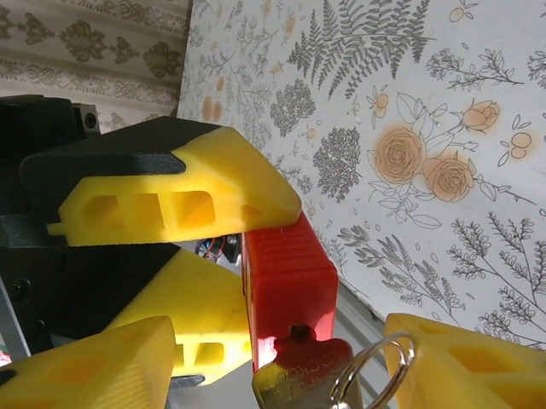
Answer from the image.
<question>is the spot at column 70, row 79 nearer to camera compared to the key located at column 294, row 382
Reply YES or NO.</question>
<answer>NO</answer>
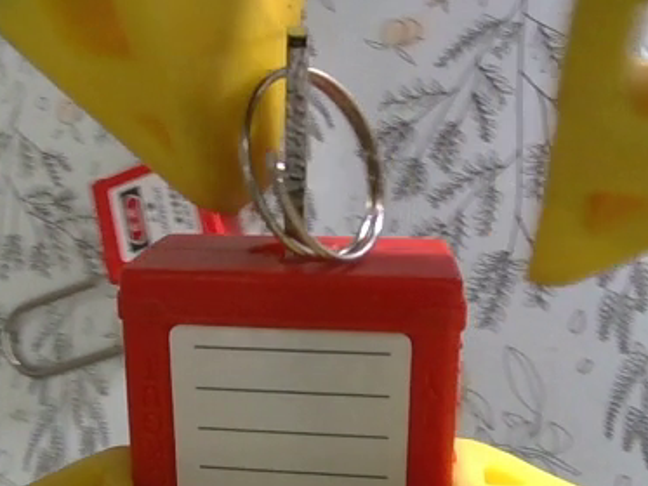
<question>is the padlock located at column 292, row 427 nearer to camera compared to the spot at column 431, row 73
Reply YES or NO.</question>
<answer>YES</answer>
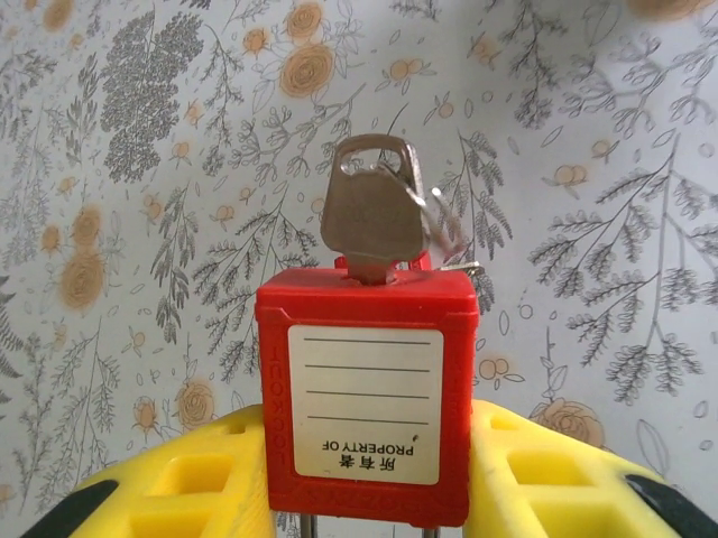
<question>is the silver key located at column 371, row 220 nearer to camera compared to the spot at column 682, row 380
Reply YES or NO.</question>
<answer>YES</answer>
